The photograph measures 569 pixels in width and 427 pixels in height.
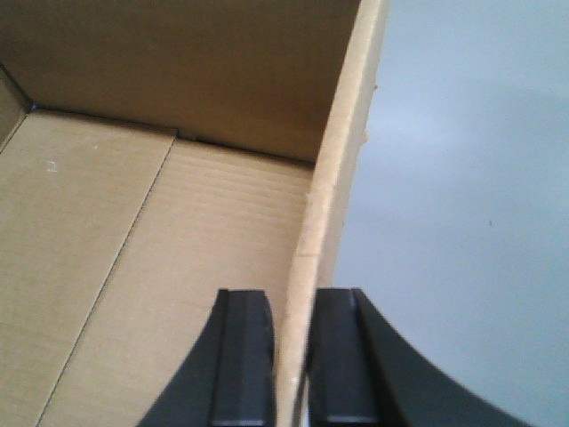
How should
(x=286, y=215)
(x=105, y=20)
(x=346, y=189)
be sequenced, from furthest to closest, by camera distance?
(x=286, y=215), (x=105, y=20), (x=346, y=189)

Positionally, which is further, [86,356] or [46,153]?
[46,153]

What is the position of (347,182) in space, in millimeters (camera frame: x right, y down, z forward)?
(20, -5, 140)

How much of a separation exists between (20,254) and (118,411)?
0.433 feet

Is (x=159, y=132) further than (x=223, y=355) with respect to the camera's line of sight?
Yes

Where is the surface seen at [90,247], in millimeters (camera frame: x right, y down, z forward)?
(-142, 36, 326)

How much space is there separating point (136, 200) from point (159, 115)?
2.72 inches

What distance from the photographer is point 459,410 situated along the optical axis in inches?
2.56

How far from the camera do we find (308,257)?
0.328 ft

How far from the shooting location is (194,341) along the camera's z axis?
0.28 m

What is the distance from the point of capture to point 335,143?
0.11 m

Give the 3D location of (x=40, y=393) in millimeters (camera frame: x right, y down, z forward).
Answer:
(-154, 123, 282)

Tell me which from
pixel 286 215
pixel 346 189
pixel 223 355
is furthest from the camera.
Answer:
pixel 286 215

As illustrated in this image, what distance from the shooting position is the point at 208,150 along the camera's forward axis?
0.34 metres

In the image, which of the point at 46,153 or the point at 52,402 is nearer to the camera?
the point at 52,402

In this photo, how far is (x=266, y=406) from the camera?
7.4 cm

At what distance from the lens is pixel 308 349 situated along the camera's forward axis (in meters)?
0.09

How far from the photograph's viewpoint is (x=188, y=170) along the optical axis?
1.169ft

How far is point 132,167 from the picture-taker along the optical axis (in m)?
0.36

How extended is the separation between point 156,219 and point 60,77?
126 millimetres

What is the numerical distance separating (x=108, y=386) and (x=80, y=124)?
0.689 feet

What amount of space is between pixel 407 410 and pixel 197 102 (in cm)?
27.7

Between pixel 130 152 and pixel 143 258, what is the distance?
10.1 centimetres
